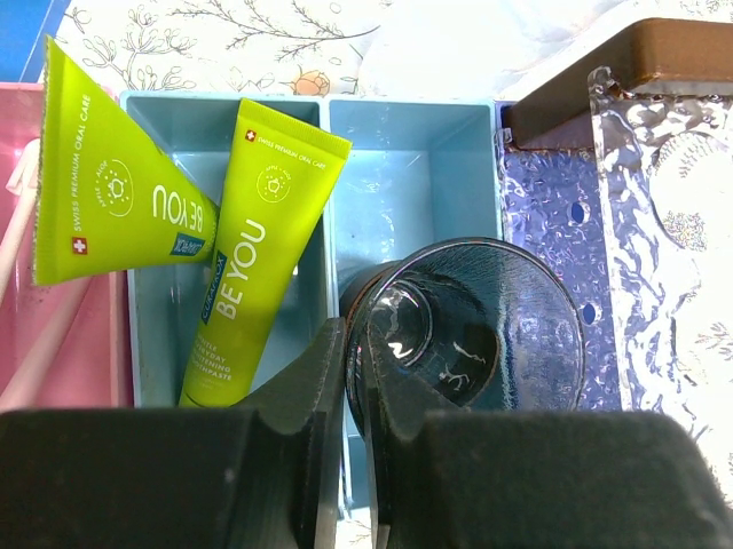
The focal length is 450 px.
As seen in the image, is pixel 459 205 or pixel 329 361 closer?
pixel 329 361

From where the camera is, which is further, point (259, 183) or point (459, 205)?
point (459, 205)

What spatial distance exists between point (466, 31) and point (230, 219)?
0.196 metres

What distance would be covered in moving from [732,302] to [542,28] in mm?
233

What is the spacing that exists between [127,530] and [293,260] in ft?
0.494

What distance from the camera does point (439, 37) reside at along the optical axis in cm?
26.3

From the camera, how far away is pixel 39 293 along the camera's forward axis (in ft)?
0.700

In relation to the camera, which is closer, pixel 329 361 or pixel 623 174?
pixel 329 361

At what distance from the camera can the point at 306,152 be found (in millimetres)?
164

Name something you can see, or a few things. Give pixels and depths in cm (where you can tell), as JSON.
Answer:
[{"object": "clear purple-tinted holder", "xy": [665, 229]}, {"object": "blue compartment box", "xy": [414, 172], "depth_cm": 25.7}, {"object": "pale pink toothbrush", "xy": [52, 340], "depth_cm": 17.3}, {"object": "brown block", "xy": [641, 52], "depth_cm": 13.0}, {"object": "dark glass cup", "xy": [481, 332]}]

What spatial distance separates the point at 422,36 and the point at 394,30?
0.055ft

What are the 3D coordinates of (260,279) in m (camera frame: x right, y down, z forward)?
(-0.038, 0.000, 0.175)

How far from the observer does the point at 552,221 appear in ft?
0.635

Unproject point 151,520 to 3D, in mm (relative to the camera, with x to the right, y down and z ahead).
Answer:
(-13, 16, 29)

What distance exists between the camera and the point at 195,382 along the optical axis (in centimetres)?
19.5

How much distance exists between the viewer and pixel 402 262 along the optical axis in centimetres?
13.9

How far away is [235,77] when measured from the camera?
0.781 ft

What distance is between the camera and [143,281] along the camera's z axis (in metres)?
0.172
